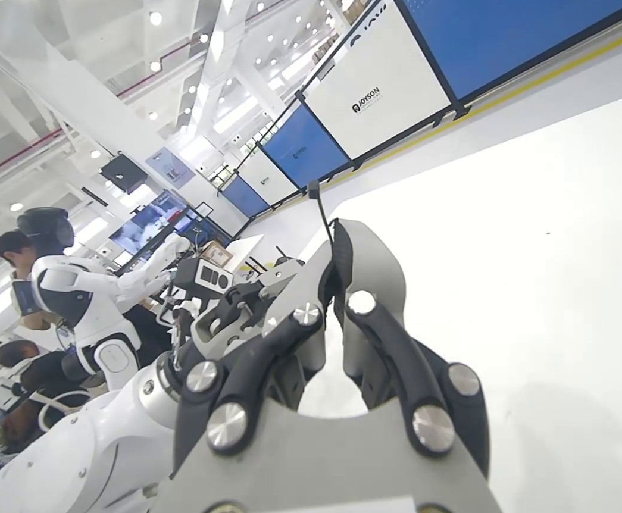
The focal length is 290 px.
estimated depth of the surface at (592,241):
21.1cm
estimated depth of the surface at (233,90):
577.4cm
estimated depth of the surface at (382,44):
207.9cm
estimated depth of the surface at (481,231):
31.3cm
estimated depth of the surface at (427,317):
29.2cm
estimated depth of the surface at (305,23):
524.4cm
